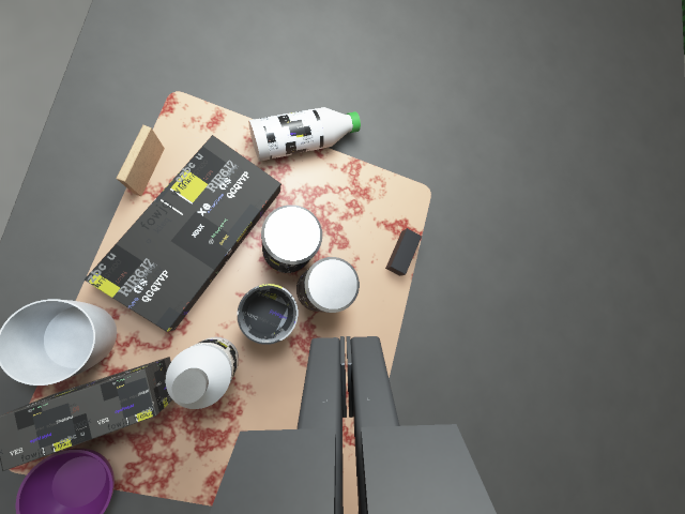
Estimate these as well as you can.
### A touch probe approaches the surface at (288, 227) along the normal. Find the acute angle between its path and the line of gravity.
0°

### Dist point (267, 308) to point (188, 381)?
17.6 cm

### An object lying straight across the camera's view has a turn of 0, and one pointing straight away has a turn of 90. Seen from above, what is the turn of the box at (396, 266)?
65°

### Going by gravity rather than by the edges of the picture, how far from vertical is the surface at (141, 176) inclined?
0°

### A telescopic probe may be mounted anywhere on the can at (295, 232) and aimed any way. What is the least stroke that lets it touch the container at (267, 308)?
2.6 cm

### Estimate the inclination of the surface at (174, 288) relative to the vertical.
90°

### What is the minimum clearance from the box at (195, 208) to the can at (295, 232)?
2.3 cm

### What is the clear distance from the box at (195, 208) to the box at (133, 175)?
3.2 cm

